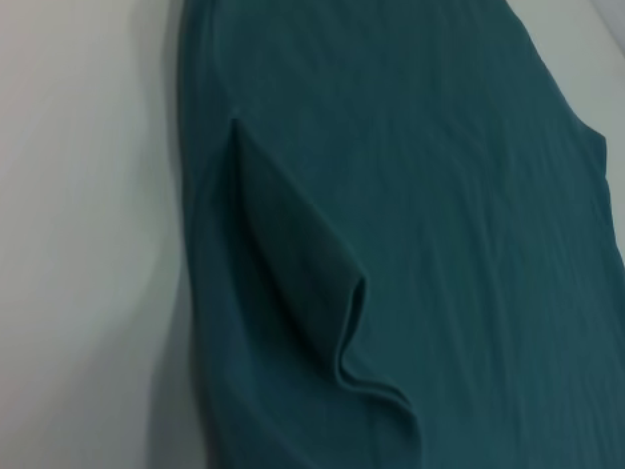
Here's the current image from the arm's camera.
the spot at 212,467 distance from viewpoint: 24.4cm
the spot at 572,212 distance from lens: 66.7cm
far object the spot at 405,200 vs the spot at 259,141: The spot at 405,200
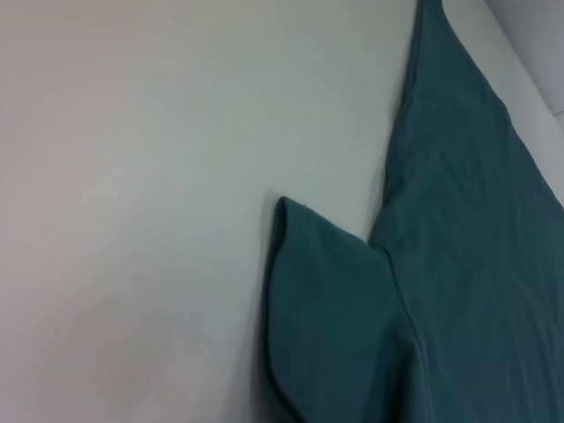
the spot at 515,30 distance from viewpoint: 87.7cm
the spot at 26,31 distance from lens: 18.2cm
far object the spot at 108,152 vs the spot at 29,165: The spot at 108,152
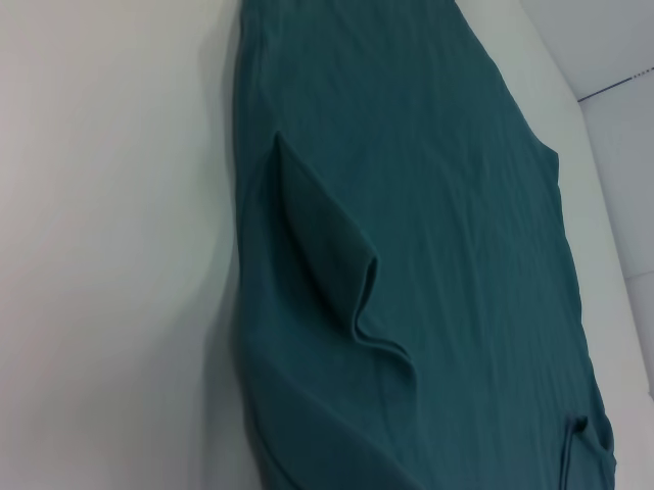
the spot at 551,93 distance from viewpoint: 98.3cm
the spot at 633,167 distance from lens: 107.9cm
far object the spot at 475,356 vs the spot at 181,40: The spot at 475,356
